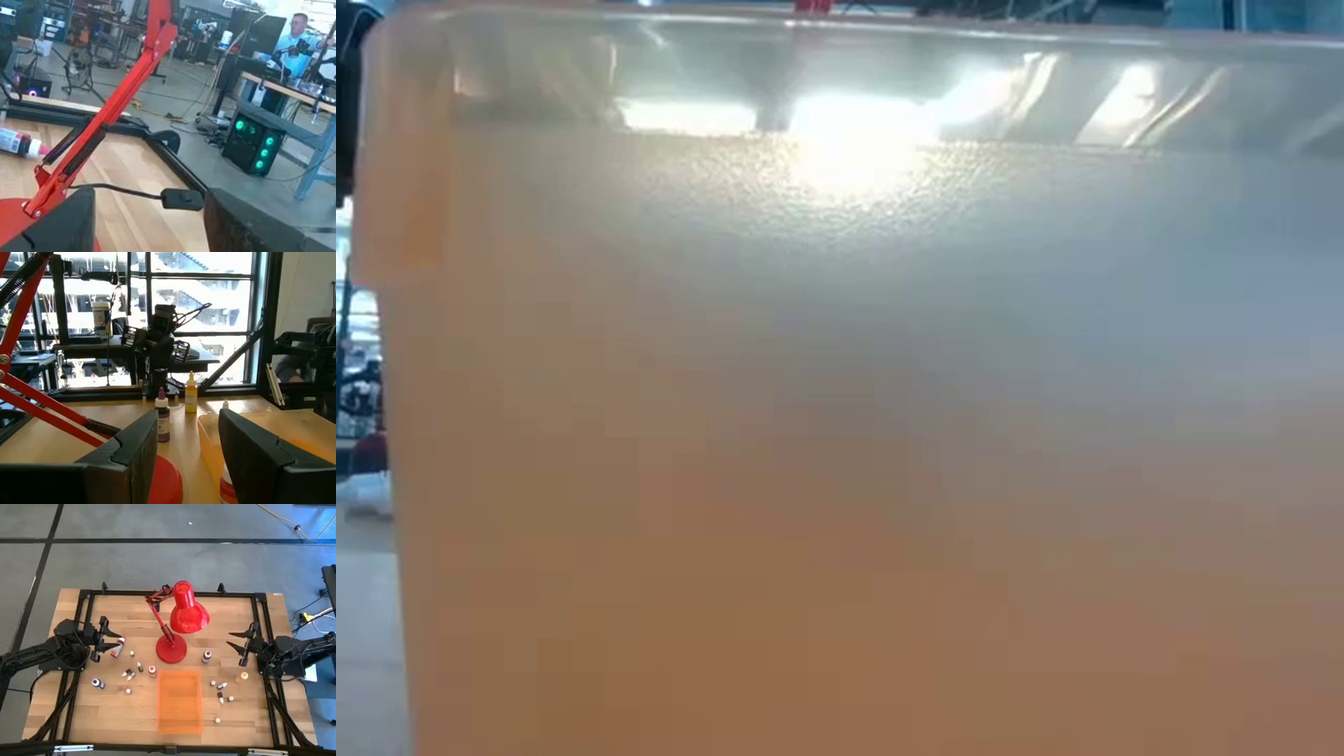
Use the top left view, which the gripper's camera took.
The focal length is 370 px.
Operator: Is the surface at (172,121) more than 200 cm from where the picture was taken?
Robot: yep
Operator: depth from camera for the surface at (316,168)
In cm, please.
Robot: Around 300.6 cm.
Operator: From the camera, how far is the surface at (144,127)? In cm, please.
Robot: 85.9 cm.
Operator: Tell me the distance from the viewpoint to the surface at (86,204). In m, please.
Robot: About 0.090 m.
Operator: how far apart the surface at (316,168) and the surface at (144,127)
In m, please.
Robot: Approximately 2.469 m.
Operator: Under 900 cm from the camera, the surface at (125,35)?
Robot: yep
